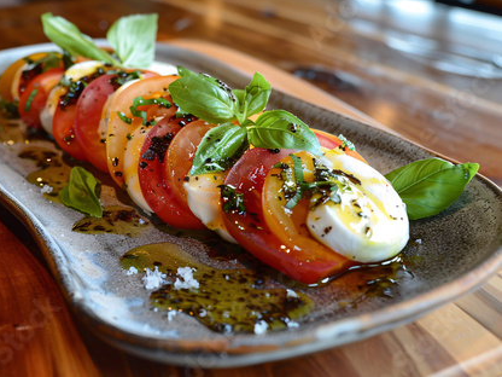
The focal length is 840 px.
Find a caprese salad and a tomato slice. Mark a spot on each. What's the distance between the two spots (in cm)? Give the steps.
Caprese salad: pixel (219, 155), depth ≈ 40.7 cm
Tomato slice: pixel (256, 218), depth ≈ 39.8 cm
Offset in the image plane ≈ 3.5 cm
Depth offset = 40.7 − 39.8 = 0.9 cm
Total distance = √(offset in the image plane² + depth offset²) = √(3.5² + 0.9²) = 3.6 cm
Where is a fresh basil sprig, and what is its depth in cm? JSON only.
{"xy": [237, 120], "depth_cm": 42.7}
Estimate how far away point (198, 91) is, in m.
0.419
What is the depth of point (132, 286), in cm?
38.5
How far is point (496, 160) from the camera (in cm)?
50.4
